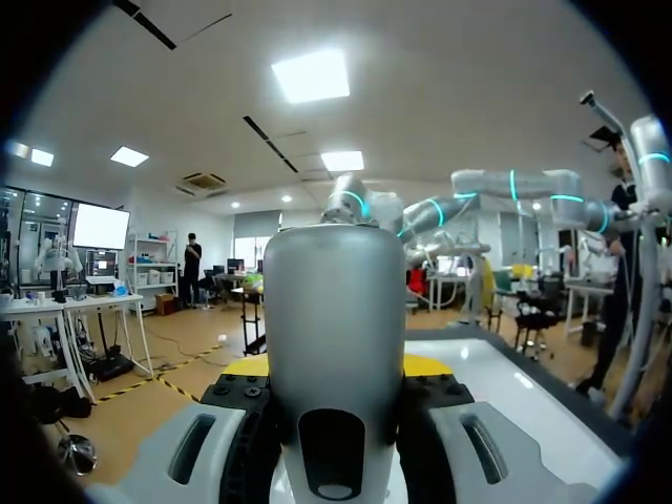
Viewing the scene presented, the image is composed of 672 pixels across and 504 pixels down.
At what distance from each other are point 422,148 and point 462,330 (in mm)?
2779

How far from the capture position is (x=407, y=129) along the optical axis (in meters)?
2.306

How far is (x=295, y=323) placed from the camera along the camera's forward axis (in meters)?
0.068

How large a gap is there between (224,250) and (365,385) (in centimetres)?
621.7

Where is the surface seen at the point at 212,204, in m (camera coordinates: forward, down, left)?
(4.550, -1.326, 3.056)

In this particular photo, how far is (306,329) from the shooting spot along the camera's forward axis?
0.067 m

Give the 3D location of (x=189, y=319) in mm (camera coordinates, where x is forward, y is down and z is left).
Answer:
(3182, 1063, 2688)

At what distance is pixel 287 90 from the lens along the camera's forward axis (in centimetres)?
153.2

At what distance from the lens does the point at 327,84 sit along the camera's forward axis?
4.944 feet

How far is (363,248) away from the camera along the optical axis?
2.70 inches

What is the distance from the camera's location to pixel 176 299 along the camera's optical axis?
11.723 feet

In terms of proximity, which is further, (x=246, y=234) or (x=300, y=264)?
(x=246, y=234)

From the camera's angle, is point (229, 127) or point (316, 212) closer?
point (229, 127)

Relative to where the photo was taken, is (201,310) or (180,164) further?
(201,310)

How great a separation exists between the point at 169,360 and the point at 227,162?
2.888 meters

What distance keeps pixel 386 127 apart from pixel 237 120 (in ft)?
5.739

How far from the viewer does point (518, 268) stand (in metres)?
3.478

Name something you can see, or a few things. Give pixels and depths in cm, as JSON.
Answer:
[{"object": "probe", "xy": [333, 314], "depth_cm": 6.6}]
